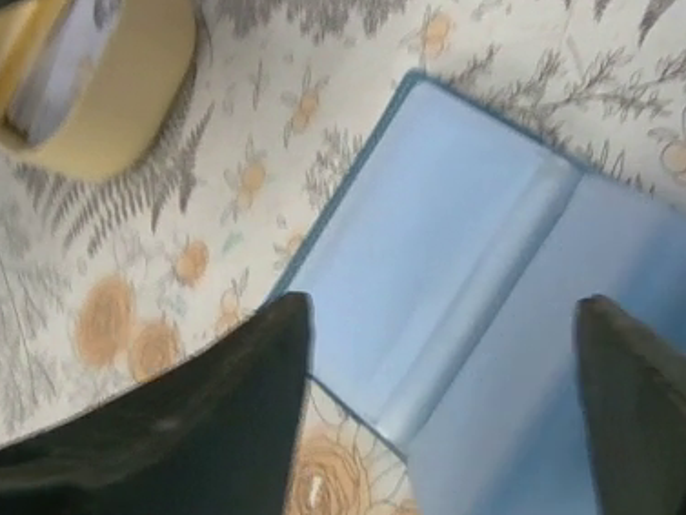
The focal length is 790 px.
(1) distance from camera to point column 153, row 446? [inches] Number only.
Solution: 3.2
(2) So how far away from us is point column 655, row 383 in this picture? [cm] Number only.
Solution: 9.4
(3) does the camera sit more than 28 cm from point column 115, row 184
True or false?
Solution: True
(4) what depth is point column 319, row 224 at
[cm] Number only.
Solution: 25.5
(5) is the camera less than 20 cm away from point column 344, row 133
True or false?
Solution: False
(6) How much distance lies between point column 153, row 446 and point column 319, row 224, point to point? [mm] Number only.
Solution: 176
